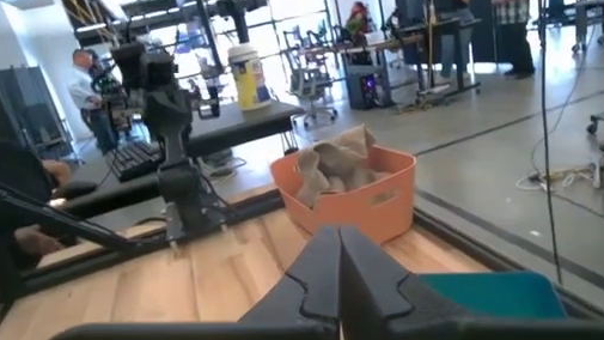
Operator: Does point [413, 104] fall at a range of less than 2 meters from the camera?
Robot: no
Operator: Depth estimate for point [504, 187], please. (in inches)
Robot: ~93.7 inches
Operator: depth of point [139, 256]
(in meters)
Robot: ~0.787 meters
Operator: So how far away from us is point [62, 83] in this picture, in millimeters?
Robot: ~4416 millimeters
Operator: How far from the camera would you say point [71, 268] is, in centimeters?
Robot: ~77.0 centimeters
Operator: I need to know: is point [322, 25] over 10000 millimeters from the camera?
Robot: no
